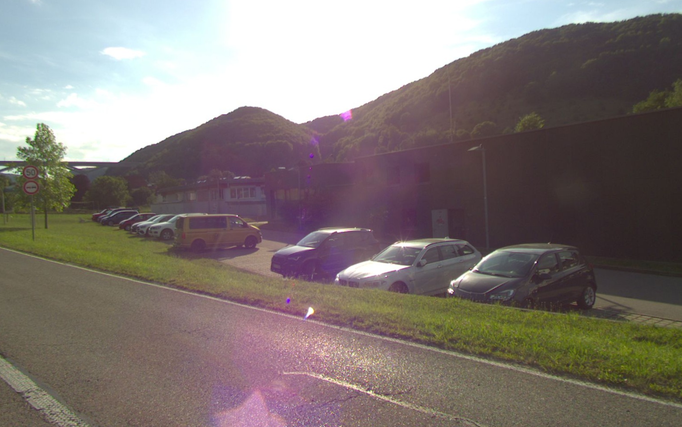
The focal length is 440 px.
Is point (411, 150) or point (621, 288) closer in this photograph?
point (621, 288)

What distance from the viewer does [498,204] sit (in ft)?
76.8

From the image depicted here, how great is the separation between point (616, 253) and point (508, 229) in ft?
15.9

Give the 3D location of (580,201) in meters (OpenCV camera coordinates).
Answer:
(10.37, -0.54, 20.34)

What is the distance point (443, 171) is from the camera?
85.3ft

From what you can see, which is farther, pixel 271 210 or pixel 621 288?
pixel 271 210

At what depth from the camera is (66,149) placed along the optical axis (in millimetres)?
32907

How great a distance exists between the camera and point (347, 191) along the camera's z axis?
33130 millimetres

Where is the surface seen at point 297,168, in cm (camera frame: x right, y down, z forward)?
(-385, -384, 3881)

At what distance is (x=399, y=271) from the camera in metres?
11.2

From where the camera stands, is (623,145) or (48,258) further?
(623,145)

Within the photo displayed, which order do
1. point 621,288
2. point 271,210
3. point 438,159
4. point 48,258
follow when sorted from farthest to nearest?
point 271,210
point 438,159
point 621,288
point 48,258

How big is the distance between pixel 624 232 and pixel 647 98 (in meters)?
51.3

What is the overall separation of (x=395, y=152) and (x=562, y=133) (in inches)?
412

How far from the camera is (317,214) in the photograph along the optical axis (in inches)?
1307

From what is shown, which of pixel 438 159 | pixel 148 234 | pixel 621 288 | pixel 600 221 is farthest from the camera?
pixel 148 234

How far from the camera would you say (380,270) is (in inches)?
449

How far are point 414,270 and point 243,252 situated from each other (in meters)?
14.3

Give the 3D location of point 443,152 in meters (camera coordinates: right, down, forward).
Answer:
(5.81, -3.43, 25.91)

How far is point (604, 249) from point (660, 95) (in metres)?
51.6

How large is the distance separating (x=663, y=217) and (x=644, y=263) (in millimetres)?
2022

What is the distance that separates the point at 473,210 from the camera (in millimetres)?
24672

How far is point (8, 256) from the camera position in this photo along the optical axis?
1208 centimetres
